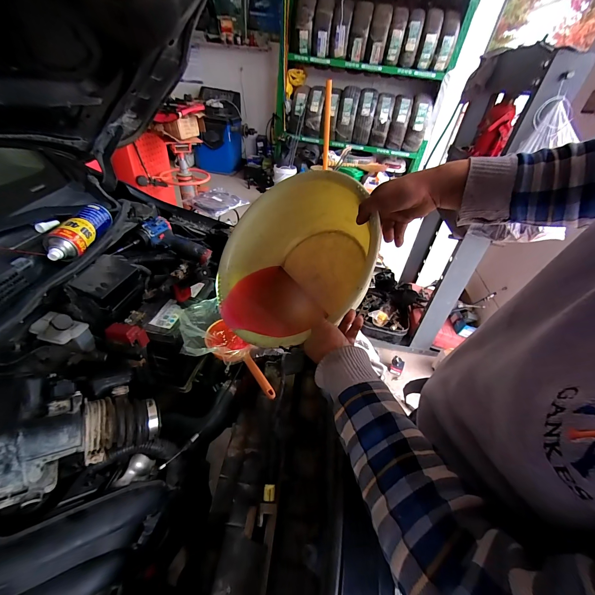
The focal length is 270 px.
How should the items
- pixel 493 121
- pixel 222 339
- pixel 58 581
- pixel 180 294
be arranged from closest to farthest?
pixel 58 581 → pixel 222 339 → pixel 180 294 → pixel 493 121

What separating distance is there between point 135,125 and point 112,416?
76.4 centimetres

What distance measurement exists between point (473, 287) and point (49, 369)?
6.315 ft

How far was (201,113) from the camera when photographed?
75.03 inches

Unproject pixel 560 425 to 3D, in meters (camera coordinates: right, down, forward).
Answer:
(0.141, 0.069, 0.147)

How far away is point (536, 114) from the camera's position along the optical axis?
0.949 metres

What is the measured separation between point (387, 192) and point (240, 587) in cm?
63.2

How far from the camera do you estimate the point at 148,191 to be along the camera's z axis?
78.61 inches

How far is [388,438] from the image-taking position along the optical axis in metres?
0.283

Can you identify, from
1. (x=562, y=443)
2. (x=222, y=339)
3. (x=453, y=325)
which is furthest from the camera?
(x=453, y=325)

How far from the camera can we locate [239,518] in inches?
18.51

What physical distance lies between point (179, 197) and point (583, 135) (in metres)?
2.235

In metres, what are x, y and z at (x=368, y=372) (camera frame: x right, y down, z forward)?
(0.092, 0.097, 0.356)

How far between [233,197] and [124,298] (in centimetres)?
160.9

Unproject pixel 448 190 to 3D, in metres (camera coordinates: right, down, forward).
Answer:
(0.220, -0.156, 0.400)

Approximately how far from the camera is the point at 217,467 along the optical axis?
1112 mm

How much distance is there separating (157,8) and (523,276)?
1.860 meters

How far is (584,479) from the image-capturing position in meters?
0.129

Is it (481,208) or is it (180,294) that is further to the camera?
(180,294)

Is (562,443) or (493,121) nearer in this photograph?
(562,443)

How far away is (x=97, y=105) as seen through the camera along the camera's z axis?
1.968 ft

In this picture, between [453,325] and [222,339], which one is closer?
[222,339]

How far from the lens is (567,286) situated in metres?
0.217
